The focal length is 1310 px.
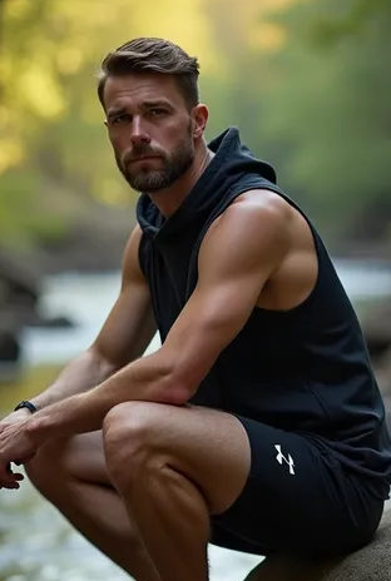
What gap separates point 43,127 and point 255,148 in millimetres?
14519

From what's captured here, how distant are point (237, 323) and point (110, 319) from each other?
0.75 meters

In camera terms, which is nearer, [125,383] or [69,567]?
[125,383]

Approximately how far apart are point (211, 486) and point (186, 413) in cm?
17

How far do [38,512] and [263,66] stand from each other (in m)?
53.0

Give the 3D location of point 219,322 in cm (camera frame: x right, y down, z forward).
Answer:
(5, 7, 284)

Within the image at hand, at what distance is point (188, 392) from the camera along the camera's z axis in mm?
2828

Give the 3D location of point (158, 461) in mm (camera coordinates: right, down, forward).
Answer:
(-77, 356, 2709)

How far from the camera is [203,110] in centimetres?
314

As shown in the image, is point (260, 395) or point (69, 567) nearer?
point (260, 395)

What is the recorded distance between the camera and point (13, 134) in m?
36.1

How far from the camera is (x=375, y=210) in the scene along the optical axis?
4037 centimetres

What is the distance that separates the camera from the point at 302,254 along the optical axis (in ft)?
9.83

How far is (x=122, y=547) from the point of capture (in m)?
3.27

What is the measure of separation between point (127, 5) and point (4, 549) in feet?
111

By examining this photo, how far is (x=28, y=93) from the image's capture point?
87.4 feet

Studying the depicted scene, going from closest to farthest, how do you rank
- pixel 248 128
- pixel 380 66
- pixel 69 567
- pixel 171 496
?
pixel 171 496 < pixel 69 567 < pixel 380 66 < pixel 248 128

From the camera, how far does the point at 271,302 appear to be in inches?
118

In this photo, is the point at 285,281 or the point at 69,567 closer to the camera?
the point at 285,281

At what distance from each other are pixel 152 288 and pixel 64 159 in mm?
41335

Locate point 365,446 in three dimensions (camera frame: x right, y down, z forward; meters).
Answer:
(0.40, 0.36, 3.03)

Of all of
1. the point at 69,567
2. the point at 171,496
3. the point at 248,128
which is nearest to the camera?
the point at 171,496

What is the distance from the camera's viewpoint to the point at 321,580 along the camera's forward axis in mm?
3026
